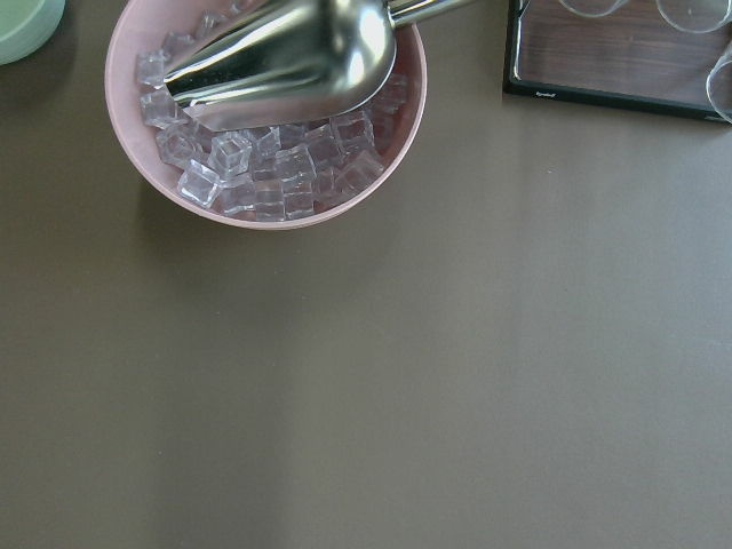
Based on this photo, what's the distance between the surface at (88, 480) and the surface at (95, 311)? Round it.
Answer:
around 12 cm
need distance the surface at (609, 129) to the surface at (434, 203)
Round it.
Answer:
around 16 cm
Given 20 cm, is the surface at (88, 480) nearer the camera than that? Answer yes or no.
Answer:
no
